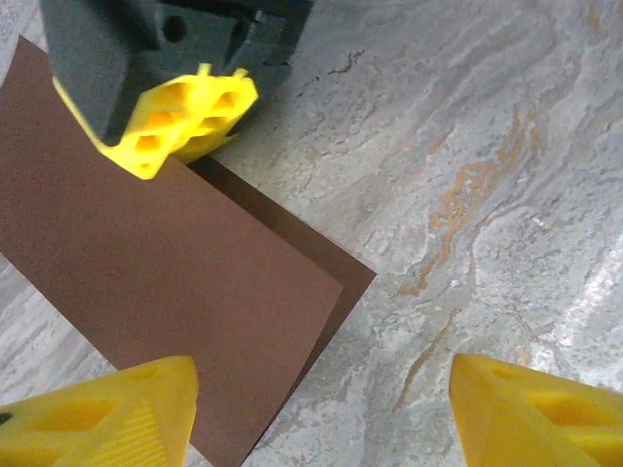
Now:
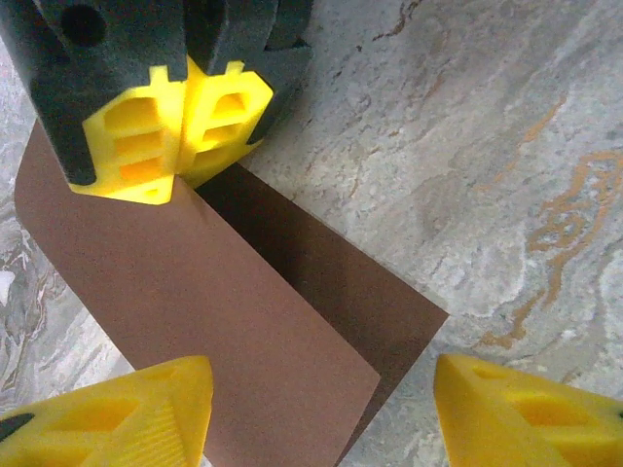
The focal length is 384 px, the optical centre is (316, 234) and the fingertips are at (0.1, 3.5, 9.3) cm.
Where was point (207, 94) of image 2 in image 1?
[215, 89]
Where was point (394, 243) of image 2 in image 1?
[338, 222]
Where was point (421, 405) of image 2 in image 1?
[355, 344]
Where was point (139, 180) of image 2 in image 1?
[144, 152]
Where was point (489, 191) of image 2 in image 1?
[405, 186]
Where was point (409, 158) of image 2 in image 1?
[351, 160]
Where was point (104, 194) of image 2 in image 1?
[116, 158]
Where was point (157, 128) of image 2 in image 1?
[177, 109]
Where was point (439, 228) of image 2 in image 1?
[371, 211]
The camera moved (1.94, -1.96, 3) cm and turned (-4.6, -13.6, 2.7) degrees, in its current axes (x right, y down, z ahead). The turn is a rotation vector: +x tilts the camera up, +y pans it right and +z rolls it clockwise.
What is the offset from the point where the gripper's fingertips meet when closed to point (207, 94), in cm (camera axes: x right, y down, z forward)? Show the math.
In image 1: (215, 89)
Lens distortion: small
Without the rotation = (215, 89) rotated by (4.6, 13.6, -2.7) degrees = (299, 61)
Parallax in x = 299 - 207 = 92 px
Pixels from centre = 299 - 316 = -17 px
Depth = (focal length * move right - pixels from centre * move ahead) / parallax = (384 * 1.94 - (-17) * 3) / 92 = (744.96 - (-51)) / 92 = 795.96 / 92 = 8.7 cm
Right of the camera = (x - centre x) * depth / focal length = (207 - 316) * 8.7 / 384 = -2.5 cm
Down from the camera = (y - centre y) * depth / focal length = (94 - 234) * 8.7 / 384 = -3.2 cm
Offset = (right, down, depth) - fingertips = (-2.5, -3.2, 8.7) - (0.1, 3.5, 9.3) = (-2.6, -6.7, -0.6) cm
Between the fingers? no
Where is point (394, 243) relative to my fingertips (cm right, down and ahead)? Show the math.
In image 1: (338, 222)
Lens distortion: small
Without the rotation = (338, 222) rotated by (4.6, 13.6, -2.7) degrees = (432, 186)
Parallax in y = 186 - 243 = -57 px
Pixels from centre = 186 - 234 = -48 px
Depth = (focal length * move down - pixels from centre * move ahead) / parallax = (384 * (-1.96) - (-48) * 3) / (-57) = (-752.64 - (-144)) / (-57) = -608.64 / (-57) = 10.7 cm
Right of the camera = (x - centre x) * depth / focal length = (394 - 316) * 10.7 / 384 = 2.2 cm
Down from the camera = (y - centre y) * depth / focal length = (243 - 234) * 10.7 / 384 = 0.3 cm
Offset = (right, down, depth) - fingertips = (2.2, 0.3, 10.7) - (0.1, 3.5, 9.3) = (2.1, -3.2, 1.4) cm
Between the fingers? no
